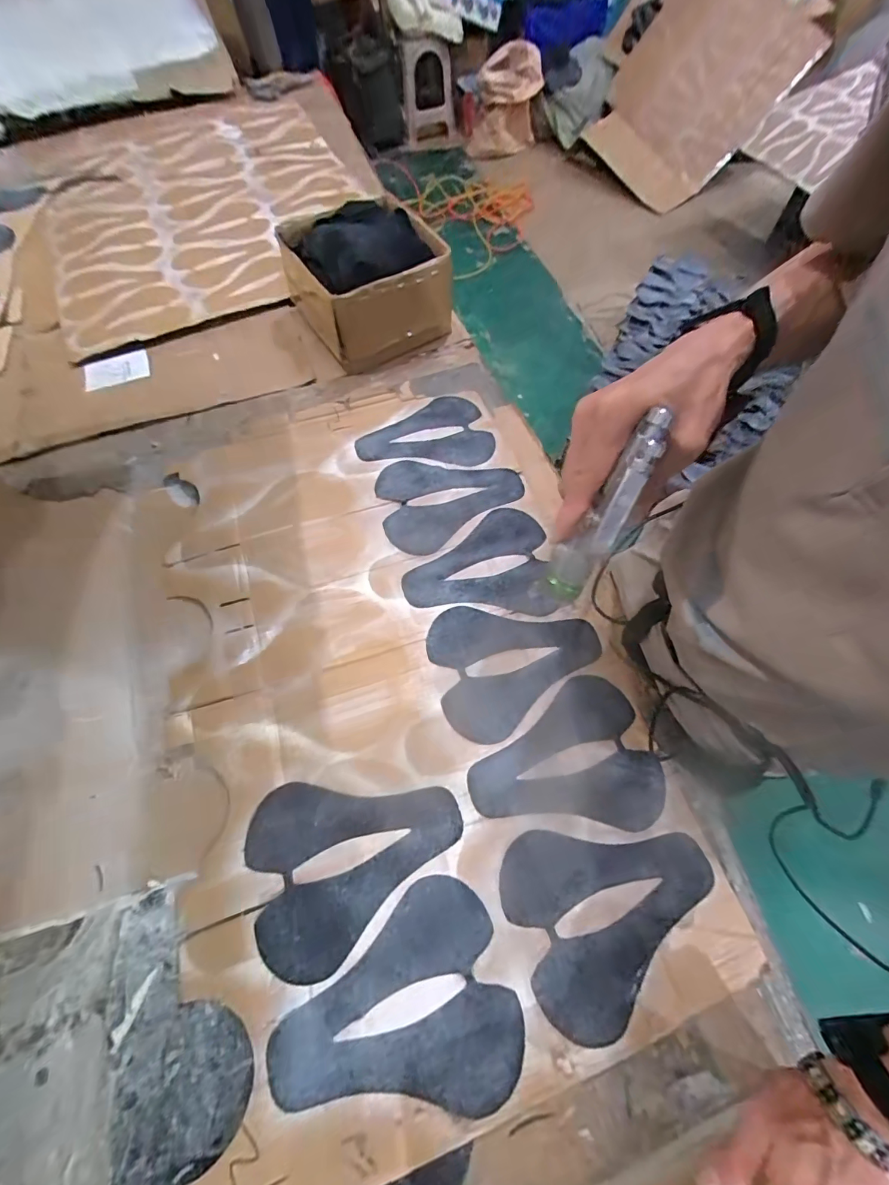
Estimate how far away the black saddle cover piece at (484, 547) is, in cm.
67.0
